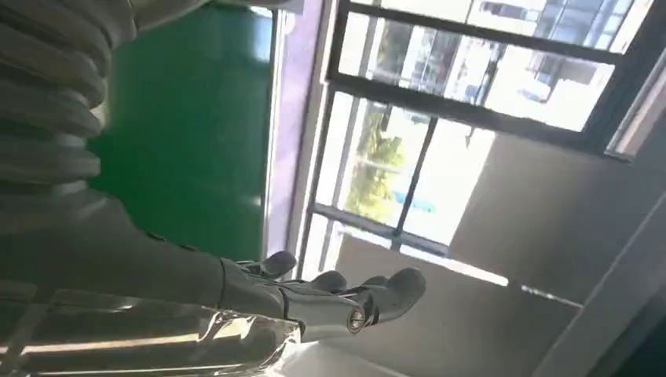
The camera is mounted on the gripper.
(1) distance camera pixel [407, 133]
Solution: 311.4 cm
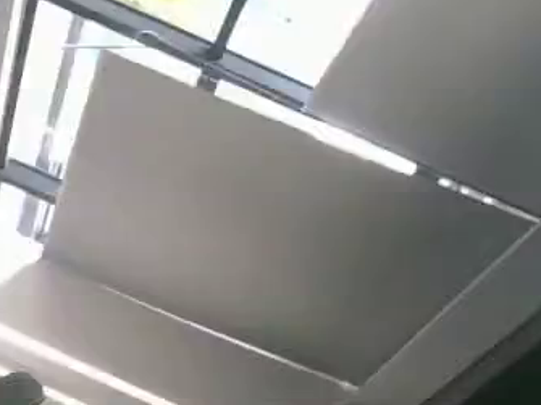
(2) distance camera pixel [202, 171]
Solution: 382.7 cm
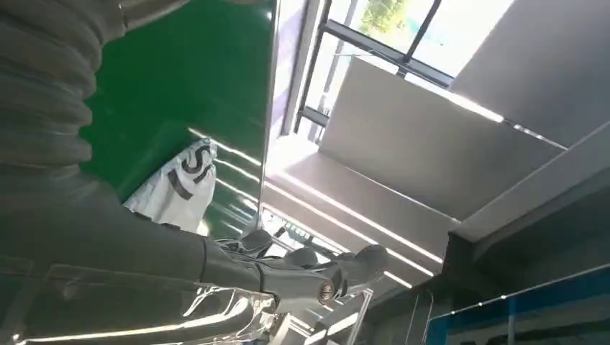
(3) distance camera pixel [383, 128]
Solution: 380.2 cm
